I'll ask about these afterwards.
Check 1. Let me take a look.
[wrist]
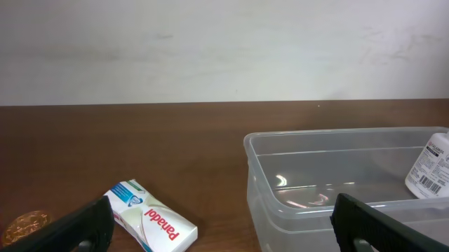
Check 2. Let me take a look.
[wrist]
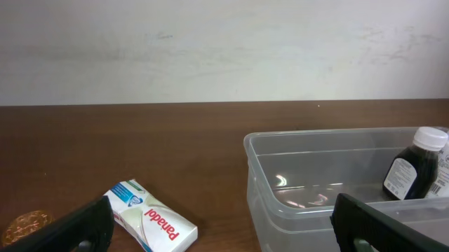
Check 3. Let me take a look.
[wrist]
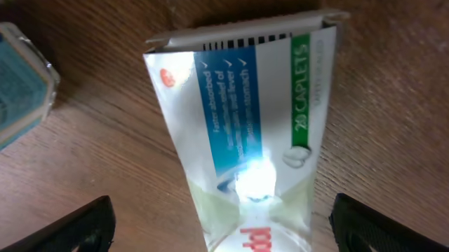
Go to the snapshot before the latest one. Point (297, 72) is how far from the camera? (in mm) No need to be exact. 629 mm from the camera.
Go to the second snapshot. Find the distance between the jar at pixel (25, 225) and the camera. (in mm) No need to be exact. The jar at pixel (25, 225) sits about 217 mm away.
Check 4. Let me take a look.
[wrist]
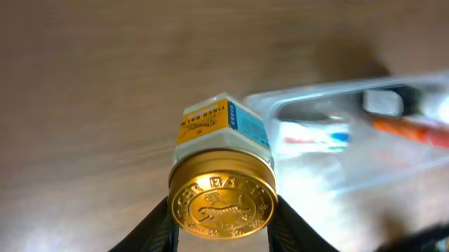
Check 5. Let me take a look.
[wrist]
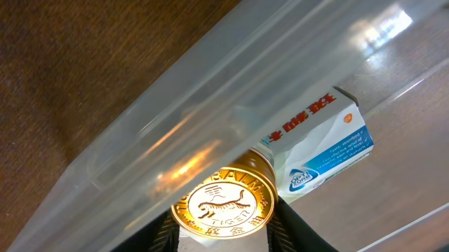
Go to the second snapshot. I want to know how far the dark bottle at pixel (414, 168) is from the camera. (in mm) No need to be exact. I'd estimate 296 mm.
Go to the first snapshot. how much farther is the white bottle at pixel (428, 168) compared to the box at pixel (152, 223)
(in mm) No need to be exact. It's 74 mm deeper.
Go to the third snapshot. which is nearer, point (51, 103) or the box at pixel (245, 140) Closer: the box at pixel (245, 140)
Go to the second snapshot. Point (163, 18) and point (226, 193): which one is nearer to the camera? Looks like point (226, 193).
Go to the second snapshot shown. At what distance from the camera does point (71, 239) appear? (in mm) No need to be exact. It's roughly 70 mm from the lens.
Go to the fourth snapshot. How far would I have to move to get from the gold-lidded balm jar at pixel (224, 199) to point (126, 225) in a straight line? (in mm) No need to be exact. They're about 295 mm apart.
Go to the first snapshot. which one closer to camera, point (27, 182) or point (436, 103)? The nearer one is point (27, 182).
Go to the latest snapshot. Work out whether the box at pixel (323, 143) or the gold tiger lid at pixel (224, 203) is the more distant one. The farther one is the box.
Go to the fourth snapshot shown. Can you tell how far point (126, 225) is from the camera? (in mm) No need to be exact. It's roughly 317 mm from the lens.
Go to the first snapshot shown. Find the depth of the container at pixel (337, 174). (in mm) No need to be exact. Roughly 344 mm from the viewpoint.
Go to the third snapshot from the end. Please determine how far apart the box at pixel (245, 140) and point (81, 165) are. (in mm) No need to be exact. 103 mm
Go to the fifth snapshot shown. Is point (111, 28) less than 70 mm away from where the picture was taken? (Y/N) N.
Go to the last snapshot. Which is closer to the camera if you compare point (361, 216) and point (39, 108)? It looks like point (39, 108) is nearer.
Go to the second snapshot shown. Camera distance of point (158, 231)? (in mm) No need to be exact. About 237 mm.
